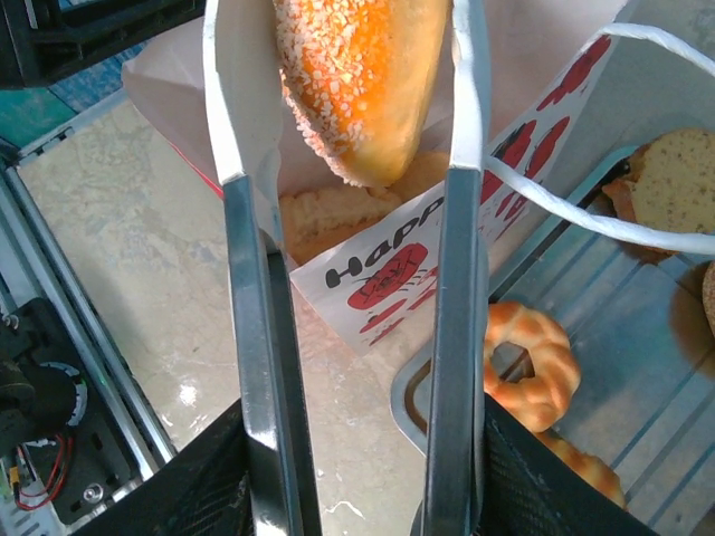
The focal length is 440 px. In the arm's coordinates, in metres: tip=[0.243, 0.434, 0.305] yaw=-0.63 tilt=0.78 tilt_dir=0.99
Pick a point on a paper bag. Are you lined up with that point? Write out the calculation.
Paper bag: at (391, 268)
Going straight down, the gripper lands at: (384, 404)
Error right in the image ≈ 0.007 m
Error up in the image ≈ 0.058 m
Image right, in the arm's axes = (cos(yaw), sin(yaw)) = (cos(-0.63), sin(-0.63)) = (0.808, -0.589)
Image up, in the arm's axes = (-sin(yaw), cos(yaw)) = (0.589, 0.808)
Move = error right * image right + error up * image up = 0.007 * (0.808, -0.589) + 0.058 * (0.589, 0.808) = (0.040, 0.043) m
New position = tip + move = (0.243, 0.434) + (0.040, 0.043) = (0.283, 0.477) m
Length of the move = sqrt(0.040^2 + 0.043^2) = 0.059 m
Lined up (within 0.02 m)? 0.059 >= 0.02, so no
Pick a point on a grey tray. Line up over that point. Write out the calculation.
Grey tray: at (408, 391)
Going straight down, the gripper lands at: (384, 404)
Error right in the image ≈ 0.021 m
Error up in the image ≈ 0.010 m
Image right, in the arm's axes = (cos(yaw), sin(yaw)) = (cos(-0.63), sin(-0.63)) = (0.808, -0.589)
Image up, in the arm's axes = (-sin(yaw), cos(yaw)) = (0.589, 0.808)
Move = error right * image right + error up * image up = 0.021 * (0.808, -0.589) + 0.010 * (0.589, 0.808) = (0.023, -0.004) m
New position = tip + move = (0.243, 0.434) + (0.023, -0.004) = (0.266, 0.430) m
Length of the move = sqrt(0.023^2 + (-0.004)^2) = 0.023 m
Lined up already (within 0.02 m)? 0.023 >= 0.02, so no
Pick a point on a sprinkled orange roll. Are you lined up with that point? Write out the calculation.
Sprinkled orange roll: at (358, 67)
Going straight down, the gripper lands at: (384, 404)
Error right in the image ≈ -0.001 m
Error up in the image ≈ 0.091 m
Image right, in the arm's axes = (cos(yaw), sin(yaw)) = (cos(-0.63), sin(-0.63)) = (0.808, -0.589)
Image up, in the arm's axes = (-sin(yaw), cos(yaw)) = (0.589, 0.808)
Move = error right * image right + error up * image up = -0.001 * (0.808, -0.589) + 0.091 * (0.589, 0.808) = (0.053, 0.074) m
New position = tip + move = (0.243, 0.434) + (0.053, 0.074) = (0.296, 0.508) m
Length of the move = sqrt(0.053^2 + 0.074^2) = 0.091 m
Lined up (within 0.02 m)? 0.091 >= 0.02, so no
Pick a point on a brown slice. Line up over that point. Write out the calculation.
Brown slice: at (671, 168)
Going straight down, the gripper lands at: (384, 404)
Error right in the image ≈ 0.257 m
Error up in the image ≈ 0.195 m
Image right, in the arm's axes = (cos(yaw), sin(yaw)) = (cos(-0.63), sin(-0.63)) = (0.808, -0.589)
Image up, in the arm's axes = (-sin(yaw), cos(yaw)) = (0.589, 0.808)
Move = error right * image right + error up * image up = 0.257 * (0.808, -0.589) + 0.195 * (0.589, 0.808) = (0.323, 0.006) m
New position = tip + move = (0.243, 0.434) + (0.323, 0.006) = (0.566, 0.440) m
Length of the move = sqrt(0.323^2 + 0.006^2) = 0.323 m
Lined up already (within 0.02 m)? 0.323 >= 0.02, so no
